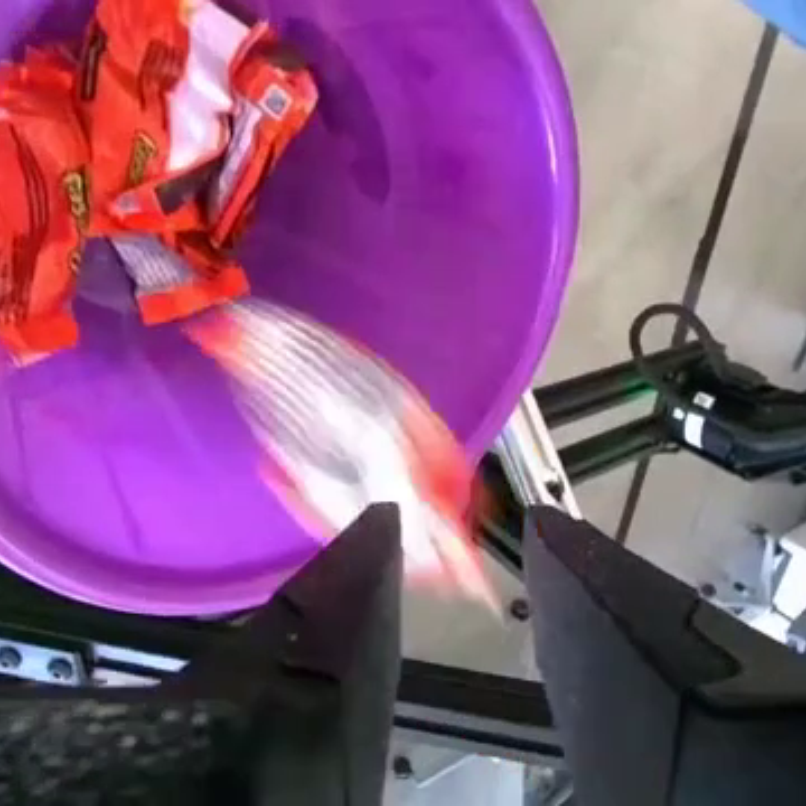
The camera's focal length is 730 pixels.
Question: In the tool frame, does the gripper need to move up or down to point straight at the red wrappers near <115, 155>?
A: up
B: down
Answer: A

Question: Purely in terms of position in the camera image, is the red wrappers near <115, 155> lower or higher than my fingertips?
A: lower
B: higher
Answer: B

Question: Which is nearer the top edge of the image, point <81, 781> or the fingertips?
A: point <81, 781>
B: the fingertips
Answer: B

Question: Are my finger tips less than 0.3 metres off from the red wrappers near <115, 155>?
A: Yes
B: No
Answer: A

